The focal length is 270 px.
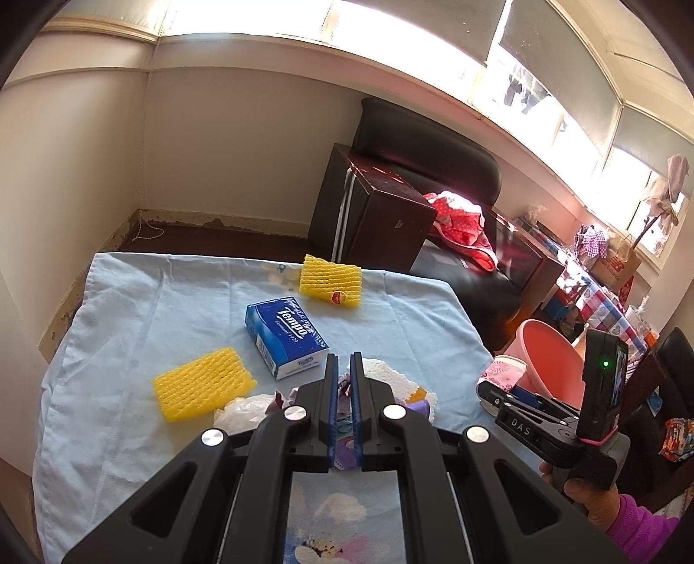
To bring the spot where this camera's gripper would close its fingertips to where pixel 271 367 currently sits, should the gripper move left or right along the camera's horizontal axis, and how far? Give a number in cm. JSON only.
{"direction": "left", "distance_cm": 6.4}

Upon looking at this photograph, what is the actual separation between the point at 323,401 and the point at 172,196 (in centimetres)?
141.0

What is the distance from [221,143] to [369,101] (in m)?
0.68

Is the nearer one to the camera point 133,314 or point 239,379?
point 239,379

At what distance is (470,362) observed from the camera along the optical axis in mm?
316

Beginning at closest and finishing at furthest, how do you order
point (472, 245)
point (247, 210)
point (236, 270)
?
1. point (236, 270)
2. point (472, 245)
3. point (247, 210)

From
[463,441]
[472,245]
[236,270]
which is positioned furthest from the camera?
[472,245]

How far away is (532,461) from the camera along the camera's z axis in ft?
0.66

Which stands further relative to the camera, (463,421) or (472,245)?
(472,245)

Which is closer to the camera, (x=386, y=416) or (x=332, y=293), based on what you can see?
(x=386, y=416)

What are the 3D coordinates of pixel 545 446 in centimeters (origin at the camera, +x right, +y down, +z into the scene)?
(14.3, 10.8, 12.7)

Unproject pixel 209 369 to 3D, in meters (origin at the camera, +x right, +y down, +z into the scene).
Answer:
(-0.108, 0.060, 0.188)

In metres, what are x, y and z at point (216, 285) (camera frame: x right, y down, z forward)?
(-0.147, -0.011, 0.282)

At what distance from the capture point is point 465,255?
92.5 cm

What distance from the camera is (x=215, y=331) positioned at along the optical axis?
9.46 inches

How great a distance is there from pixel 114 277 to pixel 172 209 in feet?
3.88

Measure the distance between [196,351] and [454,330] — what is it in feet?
1.05

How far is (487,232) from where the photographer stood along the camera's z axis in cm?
109.0

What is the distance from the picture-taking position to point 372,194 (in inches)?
22.10

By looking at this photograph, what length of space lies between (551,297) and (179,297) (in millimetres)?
2322

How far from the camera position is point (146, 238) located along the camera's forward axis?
3.337 feet

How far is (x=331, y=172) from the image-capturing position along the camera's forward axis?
1047 mm

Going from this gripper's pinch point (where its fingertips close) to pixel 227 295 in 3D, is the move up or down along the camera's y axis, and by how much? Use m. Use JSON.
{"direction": "up", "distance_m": 0.034}

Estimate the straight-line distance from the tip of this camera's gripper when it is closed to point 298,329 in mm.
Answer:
118

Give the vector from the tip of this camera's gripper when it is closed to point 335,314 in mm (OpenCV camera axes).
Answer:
(-10, -12, 183)

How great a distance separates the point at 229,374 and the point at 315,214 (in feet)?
3.86

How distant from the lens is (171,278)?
0.26 metres
